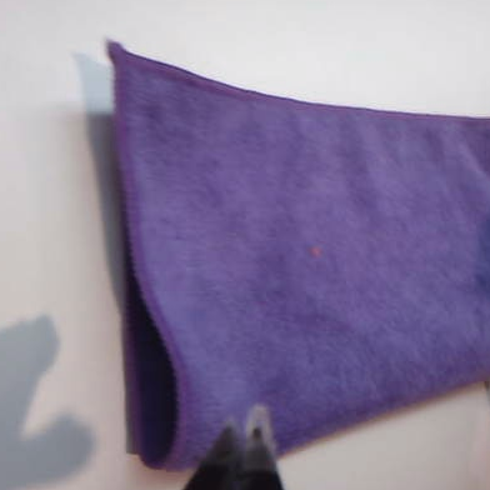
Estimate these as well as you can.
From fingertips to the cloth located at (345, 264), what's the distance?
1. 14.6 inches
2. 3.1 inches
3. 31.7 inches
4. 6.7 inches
4. 6.7 inches
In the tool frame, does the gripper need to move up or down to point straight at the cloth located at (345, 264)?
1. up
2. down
2. down
